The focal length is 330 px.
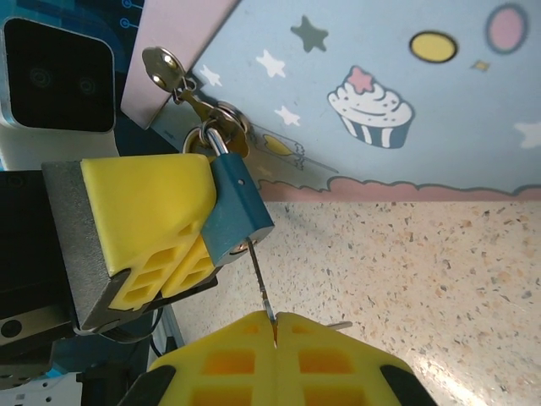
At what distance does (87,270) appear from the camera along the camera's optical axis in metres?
0.096

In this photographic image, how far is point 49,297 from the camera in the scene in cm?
12.4

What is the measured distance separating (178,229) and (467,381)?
0.128m

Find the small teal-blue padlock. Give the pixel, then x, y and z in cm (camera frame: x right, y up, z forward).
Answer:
(238, 203), at (-0.9, 0.1, 9.5)

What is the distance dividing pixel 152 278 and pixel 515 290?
0.127m

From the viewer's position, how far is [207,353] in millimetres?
70

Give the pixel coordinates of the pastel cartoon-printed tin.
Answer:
(380,51)

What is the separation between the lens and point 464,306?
13.4cm

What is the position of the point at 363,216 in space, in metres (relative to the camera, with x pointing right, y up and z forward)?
(0.053, -0.006, 0.190)

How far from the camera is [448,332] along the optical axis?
5.47 inches

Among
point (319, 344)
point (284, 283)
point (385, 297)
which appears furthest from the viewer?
point (284, 283)

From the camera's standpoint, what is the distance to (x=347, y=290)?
19.8 centimetres

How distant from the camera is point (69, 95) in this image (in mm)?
145

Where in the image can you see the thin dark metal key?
(260, 283)

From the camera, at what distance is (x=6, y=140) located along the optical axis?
0.131 m

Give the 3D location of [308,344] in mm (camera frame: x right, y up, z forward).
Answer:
(8, -30, 72)

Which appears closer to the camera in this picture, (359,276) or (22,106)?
(22,106)

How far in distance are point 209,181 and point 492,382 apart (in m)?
0.127

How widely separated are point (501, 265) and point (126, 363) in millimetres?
527

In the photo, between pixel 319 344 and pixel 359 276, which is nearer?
pixel 319 344
